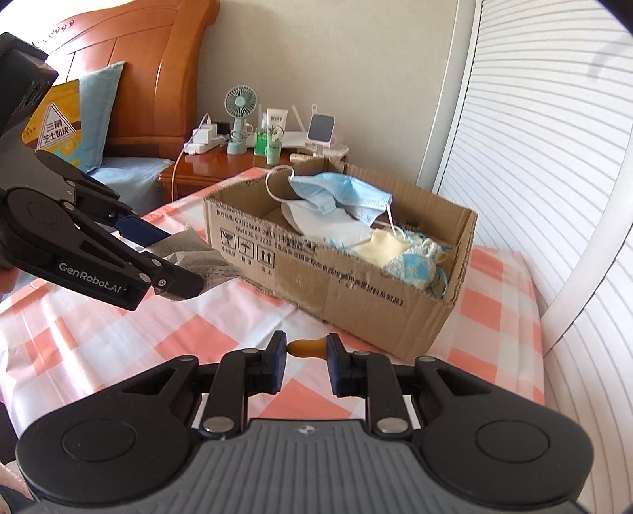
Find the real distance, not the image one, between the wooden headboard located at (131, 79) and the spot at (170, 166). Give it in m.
0.407 m
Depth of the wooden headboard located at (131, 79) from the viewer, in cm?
68.5 cm
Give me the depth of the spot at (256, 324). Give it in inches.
10.3 in
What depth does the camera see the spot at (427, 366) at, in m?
0.091 m
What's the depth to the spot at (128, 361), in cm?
20.7 cm
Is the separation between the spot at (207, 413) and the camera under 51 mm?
no
